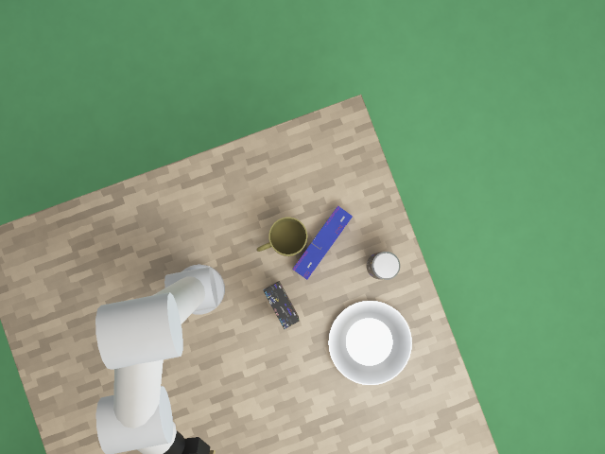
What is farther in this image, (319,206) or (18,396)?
(18,396)

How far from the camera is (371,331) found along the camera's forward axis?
1633 mm

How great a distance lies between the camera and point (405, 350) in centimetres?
161.7

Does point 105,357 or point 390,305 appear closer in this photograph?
point 105,357

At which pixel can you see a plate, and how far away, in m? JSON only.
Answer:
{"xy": [370, 342], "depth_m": 1.631}

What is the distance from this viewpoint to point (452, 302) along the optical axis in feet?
8.446

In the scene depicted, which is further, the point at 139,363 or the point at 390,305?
the point at 390,305

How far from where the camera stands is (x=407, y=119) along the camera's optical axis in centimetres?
261.8

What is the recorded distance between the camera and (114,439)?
1034 millimetres

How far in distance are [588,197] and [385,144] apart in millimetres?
832

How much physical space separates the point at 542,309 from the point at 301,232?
53.61 inches

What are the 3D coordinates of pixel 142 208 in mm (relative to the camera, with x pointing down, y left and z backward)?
(-46, 400, -1646)

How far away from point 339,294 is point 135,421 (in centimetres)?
72.4

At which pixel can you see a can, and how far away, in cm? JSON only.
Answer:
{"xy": [383, 266], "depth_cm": 152.6}

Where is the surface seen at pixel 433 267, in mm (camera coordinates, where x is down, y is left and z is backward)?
(157, -513, -2582)

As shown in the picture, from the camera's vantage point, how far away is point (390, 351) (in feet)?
5.349

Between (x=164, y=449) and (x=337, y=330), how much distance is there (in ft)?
2.034

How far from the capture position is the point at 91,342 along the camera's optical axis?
5.321 feet

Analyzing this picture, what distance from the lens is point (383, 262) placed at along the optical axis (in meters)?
1.526
